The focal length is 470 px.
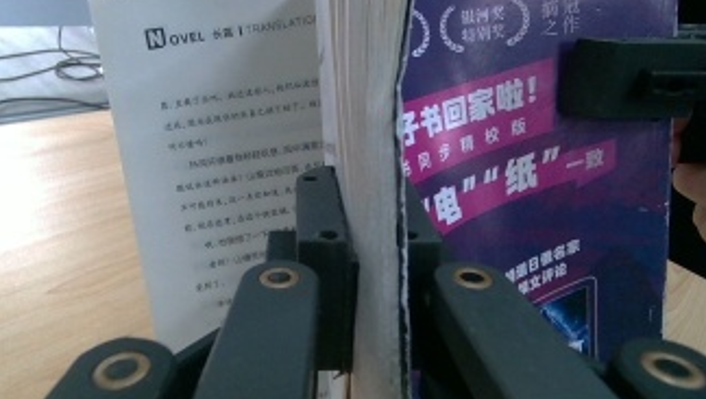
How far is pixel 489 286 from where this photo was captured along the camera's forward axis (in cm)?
7.4

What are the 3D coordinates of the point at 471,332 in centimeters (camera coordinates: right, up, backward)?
(1.5, -1.7, -6.3)

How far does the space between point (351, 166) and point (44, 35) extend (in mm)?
2649

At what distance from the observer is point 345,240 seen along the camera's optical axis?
80 mm

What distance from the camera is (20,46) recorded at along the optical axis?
199.1 centimetres

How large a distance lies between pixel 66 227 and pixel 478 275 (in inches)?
12.26

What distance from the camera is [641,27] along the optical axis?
165 millimetres

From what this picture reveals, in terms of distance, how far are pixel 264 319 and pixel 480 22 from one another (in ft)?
0.39

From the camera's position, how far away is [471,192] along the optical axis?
152 mm

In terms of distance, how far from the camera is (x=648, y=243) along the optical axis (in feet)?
0.60

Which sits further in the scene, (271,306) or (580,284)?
(580,284)

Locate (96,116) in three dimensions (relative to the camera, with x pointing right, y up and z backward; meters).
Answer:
(-0.246, 0.080, -0.438)

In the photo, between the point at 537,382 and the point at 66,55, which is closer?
the point at 537,382

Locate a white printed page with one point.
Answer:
(205,149)

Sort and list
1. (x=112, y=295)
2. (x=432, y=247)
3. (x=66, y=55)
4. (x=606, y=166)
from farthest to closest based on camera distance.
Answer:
(x=66, y=55)
(x=112, y=295)
(x=606, y=166)
(x=432, y=247)

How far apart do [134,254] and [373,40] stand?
275 mm

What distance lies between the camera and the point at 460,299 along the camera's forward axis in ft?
0.23

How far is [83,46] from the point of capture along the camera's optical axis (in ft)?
7.05
